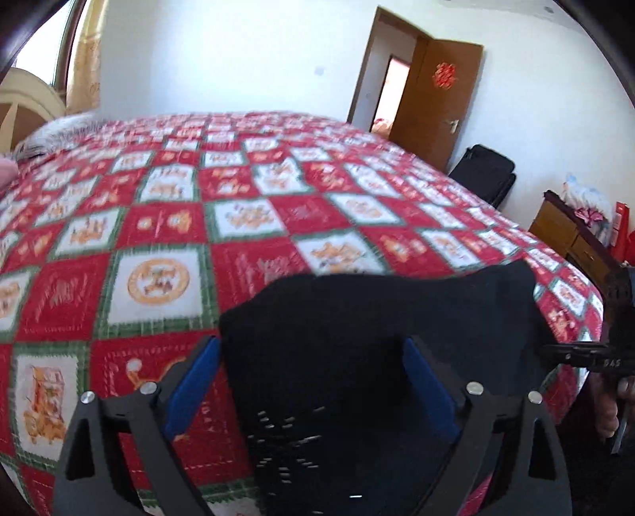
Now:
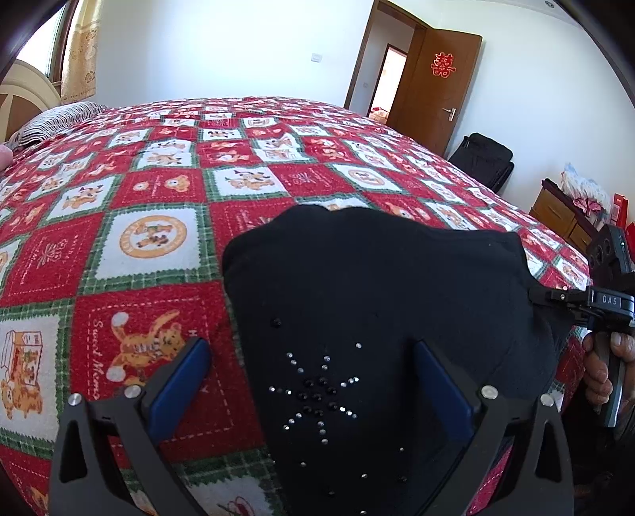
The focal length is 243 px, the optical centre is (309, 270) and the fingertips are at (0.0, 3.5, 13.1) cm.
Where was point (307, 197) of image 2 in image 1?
[304, 235]
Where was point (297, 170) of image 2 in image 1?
[296, 203]
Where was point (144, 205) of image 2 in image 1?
[148, 246]
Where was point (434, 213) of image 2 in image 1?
[429, 244]
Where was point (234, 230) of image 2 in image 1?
[233, 276]
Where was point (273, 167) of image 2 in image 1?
[273, 200]
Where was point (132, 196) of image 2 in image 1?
[136, 235]
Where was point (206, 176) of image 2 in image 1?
[207, 212]
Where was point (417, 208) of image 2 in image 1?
[413, 240]
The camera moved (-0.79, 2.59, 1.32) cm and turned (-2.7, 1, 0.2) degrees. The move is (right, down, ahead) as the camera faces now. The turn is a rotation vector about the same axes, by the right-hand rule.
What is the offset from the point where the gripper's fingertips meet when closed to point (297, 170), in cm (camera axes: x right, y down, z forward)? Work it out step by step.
Same point in image 1: (296, 203)
Lens distortion: too large to triangulate
Depth by eye ≈ 29.3 cm
Right of the camera ≈ -1.6 cm
Down from the camera ≈ -12.8 cm
Offset = (right, down, depth) - fingertips = (-1.6, -12.8, 29.3) - (0.0, 3.5, 13.1) = (-1.6, -16.3, 16.2) cm
Between the fingers? no
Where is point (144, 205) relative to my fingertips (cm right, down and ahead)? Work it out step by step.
Same point in image 1: (148, 246)
Lens distortion: too large to triangulate
Depth by eye ≈ 16.8 cm
Right of the camera ≈ -14.2 cm
Down from the camera ≈ -5.6 cm
Offset = (right, down, depth) - fingertips = (-14.2, -5.6, 16.8) - (0.0, 3.5, 13.1) = (-14.2, -9.1, 3.7) cm
Between the fingers? no
